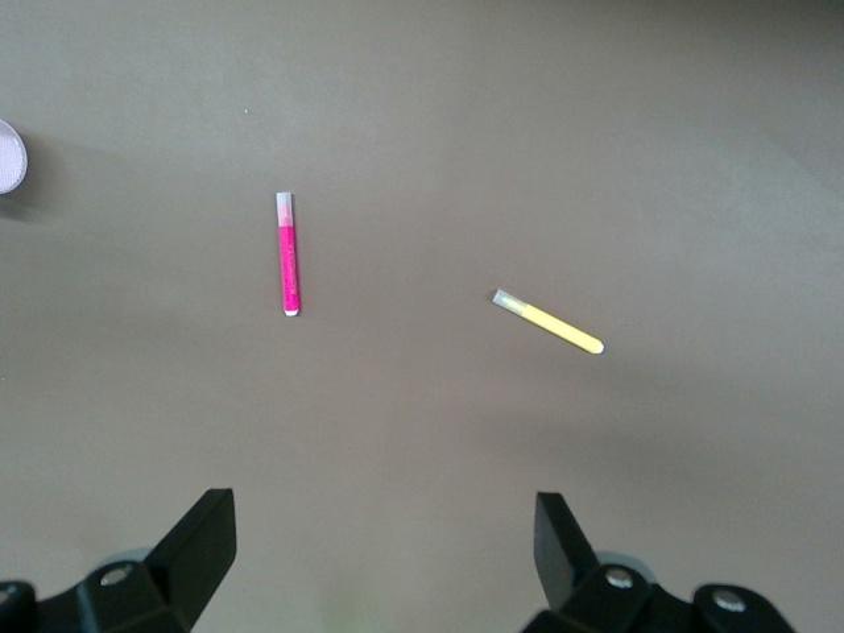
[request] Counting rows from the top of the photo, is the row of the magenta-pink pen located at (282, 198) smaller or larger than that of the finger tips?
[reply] smaller
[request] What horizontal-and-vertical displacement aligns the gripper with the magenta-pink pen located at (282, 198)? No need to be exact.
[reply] left 14 cm / up 14 cm
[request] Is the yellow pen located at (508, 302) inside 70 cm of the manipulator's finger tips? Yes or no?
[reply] yes
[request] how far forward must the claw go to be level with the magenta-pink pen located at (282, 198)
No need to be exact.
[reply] 39 cm
